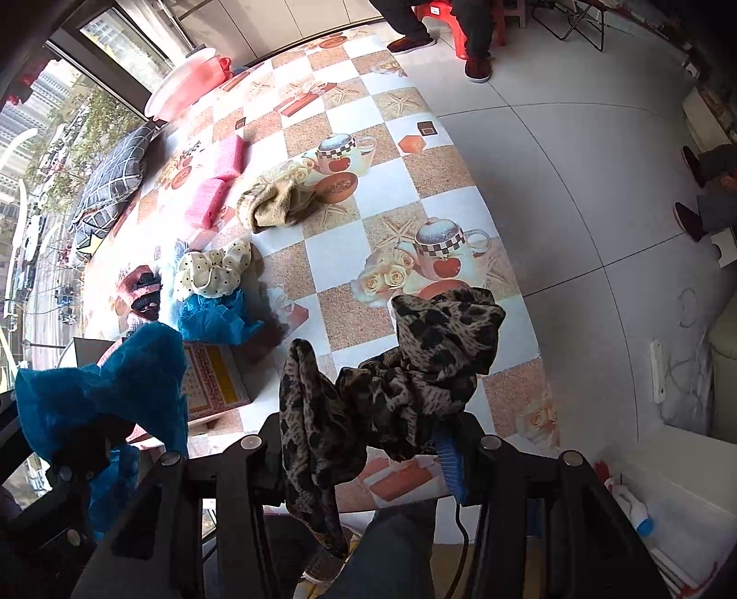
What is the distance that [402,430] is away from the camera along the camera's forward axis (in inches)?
2.94

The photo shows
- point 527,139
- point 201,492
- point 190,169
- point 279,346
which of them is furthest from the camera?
point 527,139

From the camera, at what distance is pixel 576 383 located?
2.323 ft

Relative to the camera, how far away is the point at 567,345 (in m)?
0.728

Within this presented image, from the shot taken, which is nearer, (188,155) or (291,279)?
(291,279)

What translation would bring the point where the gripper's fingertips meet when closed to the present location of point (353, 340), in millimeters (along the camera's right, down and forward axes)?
(-19, -12, 146)

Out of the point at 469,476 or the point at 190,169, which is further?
the point at 190,169

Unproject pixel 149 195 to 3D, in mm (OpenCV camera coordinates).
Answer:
(-415, -224, 376)

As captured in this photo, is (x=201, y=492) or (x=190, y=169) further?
(x=190, y=169)

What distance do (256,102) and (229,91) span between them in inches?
3.94

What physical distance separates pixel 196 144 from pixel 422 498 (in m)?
0.620

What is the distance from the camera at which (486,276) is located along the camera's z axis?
0.834ft

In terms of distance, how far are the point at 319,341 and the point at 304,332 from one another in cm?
1.9

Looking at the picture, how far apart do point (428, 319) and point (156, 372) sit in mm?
92

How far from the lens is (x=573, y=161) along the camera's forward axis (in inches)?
30.10

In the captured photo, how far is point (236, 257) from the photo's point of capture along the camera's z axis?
0.921ft

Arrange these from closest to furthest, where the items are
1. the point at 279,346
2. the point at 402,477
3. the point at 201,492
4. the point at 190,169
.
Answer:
the point at 201,492, the point at 402,477, the point at 279,346, the point at 190,169

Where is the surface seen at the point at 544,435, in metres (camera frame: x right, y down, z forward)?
(0.167, 0.116, 0.219)

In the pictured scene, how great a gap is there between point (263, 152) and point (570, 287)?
2.937 ft

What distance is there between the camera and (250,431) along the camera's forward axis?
28.4 cm

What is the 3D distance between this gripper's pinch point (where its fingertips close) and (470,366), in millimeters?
66

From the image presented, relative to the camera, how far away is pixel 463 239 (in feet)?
0.862

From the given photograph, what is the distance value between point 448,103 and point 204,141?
97.2 cm

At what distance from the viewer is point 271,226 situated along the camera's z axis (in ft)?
1.012

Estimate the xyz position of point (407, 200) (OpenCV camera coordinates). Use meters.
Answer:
(0.038, -0.121, 0.280)

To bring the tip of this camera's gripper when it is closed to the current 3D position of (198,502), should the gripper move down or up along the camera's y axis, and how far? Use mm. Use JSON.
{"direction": "down", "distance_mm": 17}

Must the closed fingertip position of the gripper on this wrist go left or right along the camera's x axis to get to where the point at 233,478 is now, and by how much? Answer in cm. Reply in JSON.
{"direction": "left", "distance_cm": 3.7}
